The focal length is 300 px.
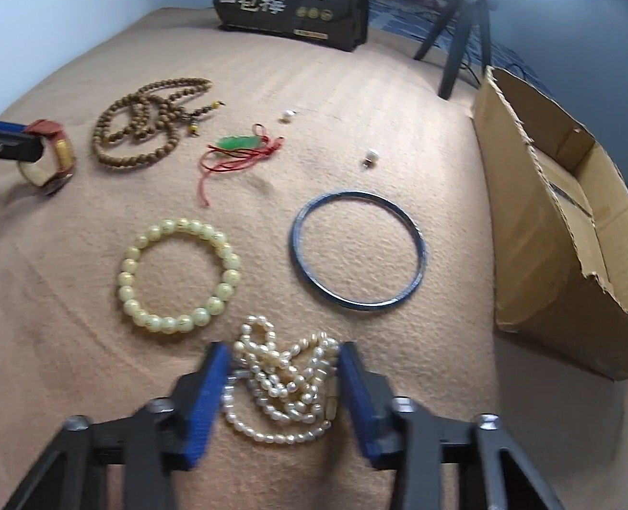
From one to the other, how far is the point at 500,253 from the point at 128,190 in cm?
22.2

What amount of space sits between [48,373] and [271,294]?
0.122m

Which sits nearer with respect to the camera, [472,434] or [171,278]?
[472,434]

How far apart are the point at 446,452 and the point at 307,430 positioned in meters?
0.056

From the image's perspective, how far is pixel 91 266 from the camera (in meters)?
0.124

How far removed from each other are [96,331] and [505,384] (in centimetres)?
20.3

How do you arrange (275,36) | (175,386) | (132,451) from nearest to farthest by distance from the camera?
(132,451)
(175,386)
(275,36)

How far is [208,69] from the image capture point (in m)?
0.252

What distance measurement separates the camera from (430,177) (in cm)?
18.5

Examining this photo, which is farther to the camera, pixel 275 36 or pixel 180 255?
pixel 275 36

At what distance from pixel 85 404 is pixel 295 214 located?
0.463ft

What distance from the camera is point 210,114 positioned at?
0.200m

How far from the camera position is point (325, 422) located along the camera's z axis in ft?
0.336

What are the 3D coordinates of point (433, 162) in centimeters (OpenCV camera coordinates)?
(8.8, -6.8, 19.6)

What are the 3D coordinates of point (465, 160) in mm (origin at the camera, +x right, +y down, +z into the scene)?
(122, -76, 206)

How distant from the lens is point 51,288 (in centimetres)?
11.3

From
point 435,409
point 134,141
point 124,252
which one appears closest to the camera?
point 435,409

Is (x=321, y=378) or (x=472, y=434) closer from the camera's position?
(x=472, y=434)

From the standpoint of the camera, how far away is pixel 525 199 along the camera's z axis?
0.391 ft

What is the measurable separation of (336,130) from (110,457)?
0.220 metres

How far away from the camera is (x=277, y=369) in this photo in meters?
0.111

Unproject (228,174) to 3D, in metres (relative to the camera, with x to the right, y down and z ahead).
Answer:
(-0.049, -0.048, 0.164)

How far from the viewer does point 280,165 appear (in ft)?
0.567
